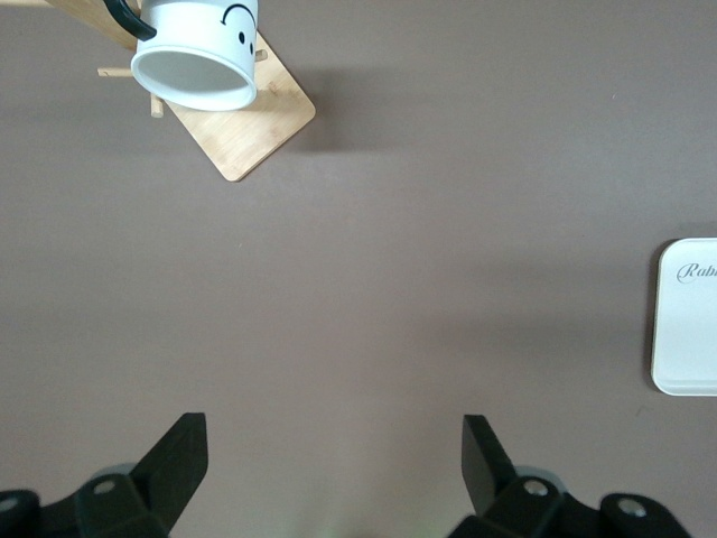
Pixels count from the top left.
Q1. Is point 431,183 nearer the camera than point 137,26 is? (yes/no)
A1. No

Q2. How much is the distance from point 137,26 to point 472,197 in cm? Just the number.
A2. 43.5

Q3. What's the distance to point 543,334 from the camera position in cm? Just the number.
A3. 61.9

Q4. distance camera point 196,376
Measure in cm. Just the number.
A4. 67.3

